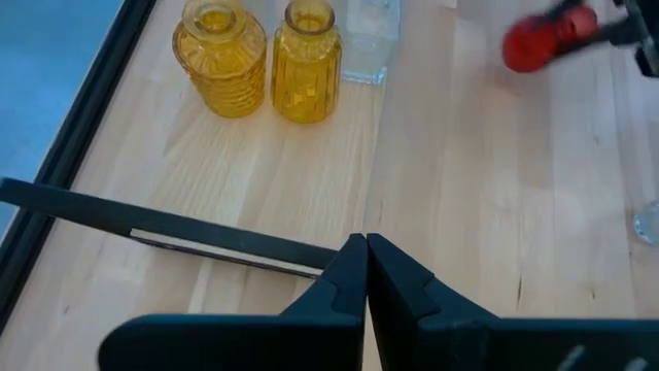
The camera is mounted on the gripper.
(1) More than 20 cm between the camera and the spot at <277, 47>?
Solution: yep
(2) The spot at <486, 329> or the spot at <195, 28>, farther from camera?
Solution: the spot at <195, 28>
(3) When you look at this photo, can you tell me which of the two, the spot at <205, 207> or the spot at <45, 63>, is positioned farther away from the camera that took it?
Solution: the spot at <45, 63>
